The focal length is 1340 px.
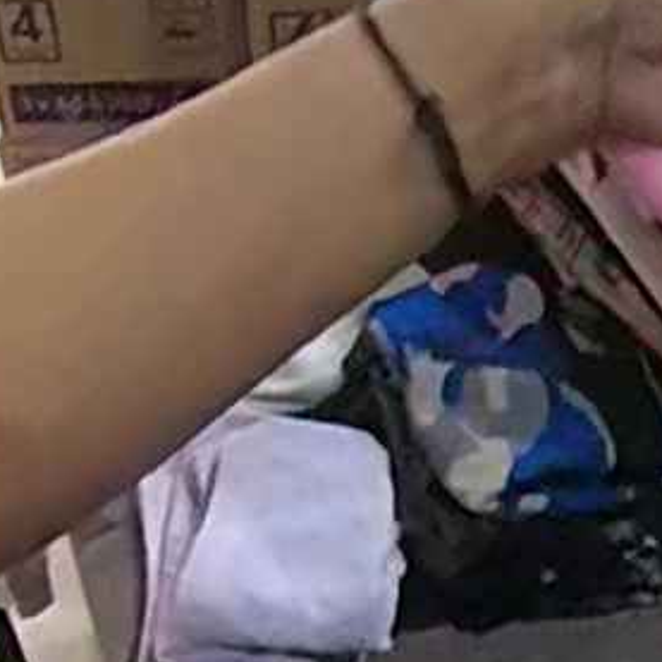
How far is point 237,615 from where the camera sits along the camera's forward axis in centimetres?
65.9

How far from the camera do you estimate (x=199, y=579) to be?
66.6 centimetres

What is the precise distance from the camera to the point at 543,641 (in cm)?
69.3

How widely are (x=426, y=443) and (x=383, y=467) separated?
3.8 centimetres

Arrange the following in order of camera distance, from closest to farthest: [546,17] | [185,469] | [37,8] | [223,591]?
[546,17] < [223,591] < [185,469] < [37,8]

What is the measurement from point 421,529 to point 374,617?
7.4cm

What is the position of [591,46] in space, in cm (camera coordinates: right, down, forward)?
(6.0, -6.5, 30.7)

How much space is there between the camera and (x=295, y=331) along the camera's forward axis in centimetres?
33.1

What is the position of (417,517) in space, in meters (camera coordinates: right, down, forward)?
(0.044, 0.096, 0.705)

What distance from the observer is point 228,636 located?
65.9 cm

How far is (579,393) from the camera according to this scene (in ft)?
2.23

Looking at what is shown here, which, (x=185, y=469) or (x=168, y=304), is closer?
(x=168, y=304)

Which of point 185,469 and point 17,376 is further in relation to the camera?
point 185,469

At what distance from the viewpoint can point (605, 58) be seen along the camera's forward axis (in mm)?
308

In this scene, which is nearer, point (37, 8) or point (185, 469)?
point (185, 469)

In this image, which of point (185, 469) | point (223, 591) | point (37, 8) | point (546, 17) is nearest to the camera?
point (546, 17)

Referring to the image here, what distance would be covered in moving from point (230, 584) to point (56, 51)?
0.58 meters

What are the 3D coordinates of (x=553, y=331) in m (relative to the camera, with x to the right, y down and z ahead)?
(0.119, 0.000, 0.727)

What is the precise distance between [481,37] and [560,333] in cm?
43.2

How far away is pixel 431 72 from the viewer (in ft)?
1.00

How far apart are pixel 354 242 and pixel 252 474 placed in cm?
39.0

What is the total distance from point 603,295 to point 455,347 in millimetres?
85

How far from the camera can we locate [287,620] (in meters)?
0.66
